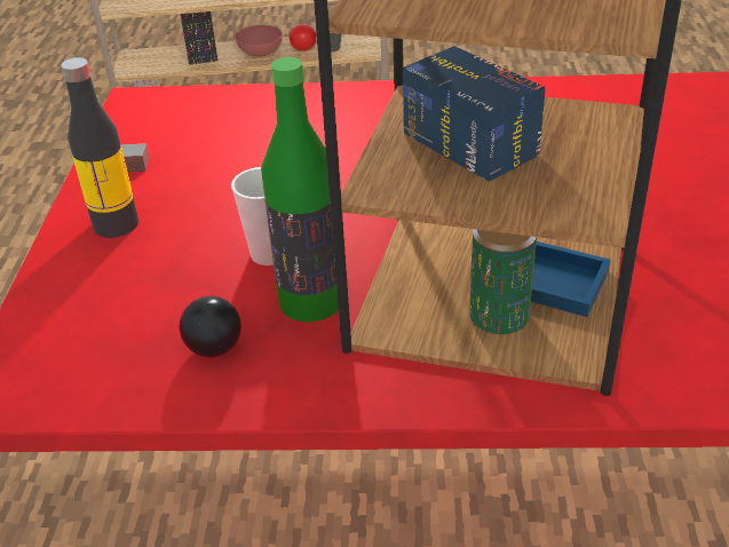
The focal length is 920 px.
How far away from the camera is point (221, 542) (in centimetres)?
168.6

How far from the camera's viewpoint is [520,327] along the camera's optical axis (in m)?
1.006

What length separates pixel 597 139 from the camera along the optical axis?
96.6 cm

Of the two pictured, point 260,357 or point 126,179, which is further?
point 126,179

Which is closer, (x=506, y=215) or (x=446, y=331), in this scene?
(x=506, y=215)

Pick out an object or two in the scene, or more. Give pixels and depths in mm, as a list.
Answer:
- bottle (299, 204): 953 mm
- can (501, 280): 957 mm
- ball (210, 326): 972 mm
- box (473, 111): 884 mm

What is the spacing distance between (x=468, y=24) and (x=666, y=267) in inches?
18.97

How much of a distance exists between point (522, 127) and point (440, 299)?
243mm

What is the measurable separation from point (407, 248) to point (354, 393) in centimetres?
24.1

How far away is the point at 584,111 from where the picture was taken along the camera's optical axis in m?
1.012

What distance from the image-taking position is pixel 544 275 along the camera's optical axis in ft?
3.549

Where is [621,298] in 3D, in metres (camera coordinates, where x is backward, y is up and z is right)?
(-0.864, -0.023, 0.241)

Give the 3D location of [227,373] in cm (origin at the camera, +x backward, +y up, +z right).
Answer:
(-99.5, -10.8, -14.8)

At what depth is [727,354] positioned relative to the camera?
985 millimetres

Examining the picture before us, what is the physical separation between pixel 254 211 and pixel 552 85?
62.3 centimetres

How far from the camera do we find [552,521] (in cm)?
169.2

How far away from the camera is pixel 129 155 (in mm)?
1308

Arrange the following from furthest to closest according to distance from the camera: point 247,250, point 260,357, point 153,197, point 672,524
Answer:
point 672,524
point 153,197
point 247,250
point 260,357
